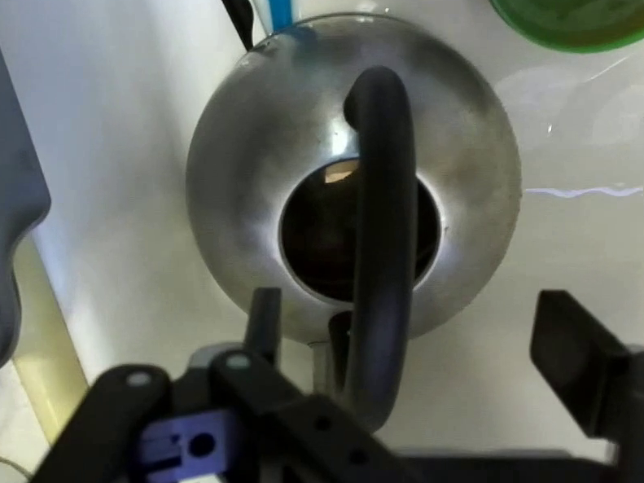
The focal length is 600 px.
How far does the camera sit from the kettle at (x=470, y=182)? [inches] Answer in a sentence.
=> The kettle at (x=470, y=182) is at a depth of 11.2 in.
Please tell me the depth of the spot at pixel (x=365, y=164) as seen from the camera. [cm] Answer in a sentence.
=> From the viewpoint of this photo, the spot at pixel (x=365, y=164) is 18.7 cm away.
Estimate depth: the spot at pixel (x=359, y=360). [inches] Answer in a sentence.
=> The spot at pixel (x=359, y=360) lies at roughly 7.3 in from the camera.
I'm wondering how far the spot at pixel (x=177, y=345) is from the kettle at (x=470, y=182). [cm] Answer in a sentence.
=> Measured point to point, the kettle at (x=470, y=182) and the spot at pixel (x=177, y=345) are 20.1 cm apart.
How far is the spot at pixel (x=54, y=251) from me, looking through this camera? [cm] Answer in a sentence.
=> The z-distance from the camera to the spot at pixel (x=54, y=251) is 27.8 cm.
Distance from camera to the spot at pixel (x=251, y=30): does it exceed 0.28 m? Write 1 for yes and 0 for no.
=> 1
